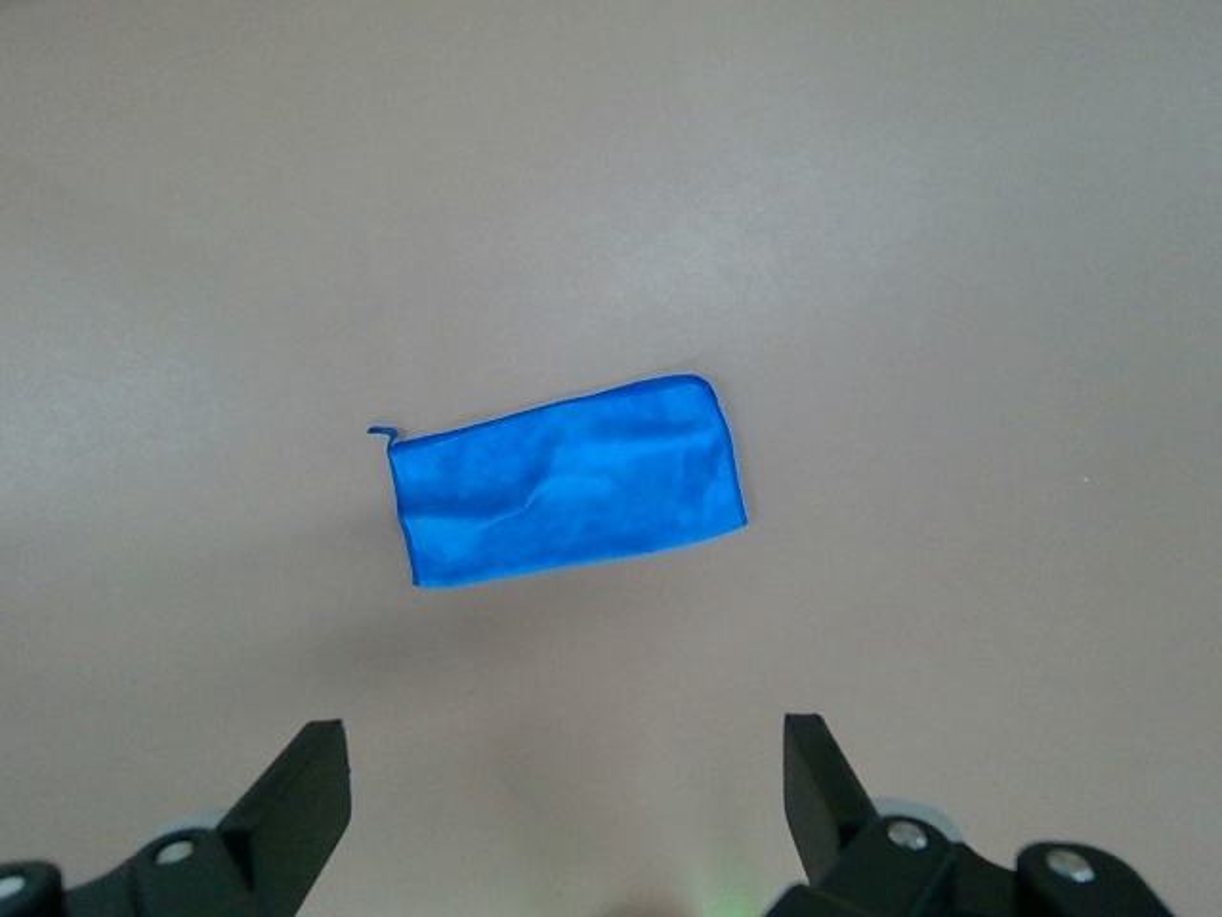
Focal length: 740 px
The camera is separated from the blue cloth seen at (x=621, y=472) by 64 centimetres.
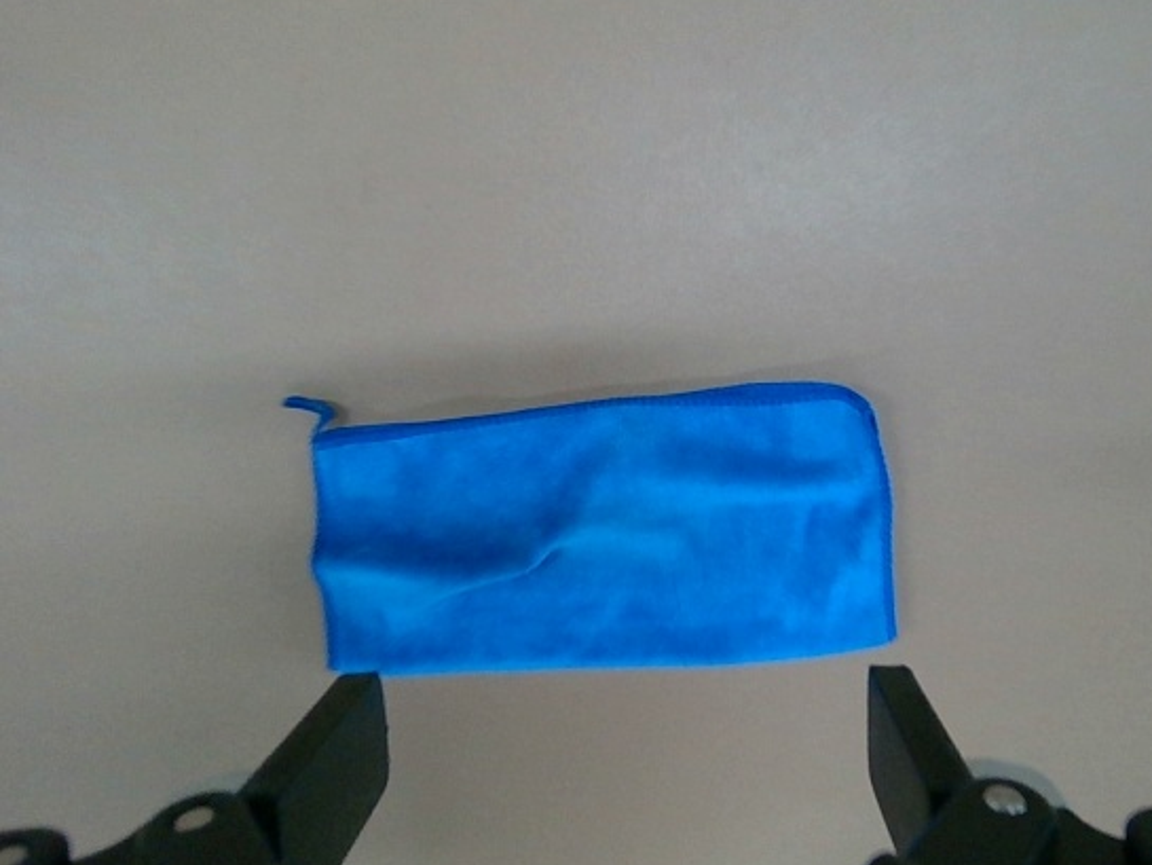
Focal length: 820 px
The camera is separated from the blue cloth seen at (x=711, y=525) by 41 centimetres.
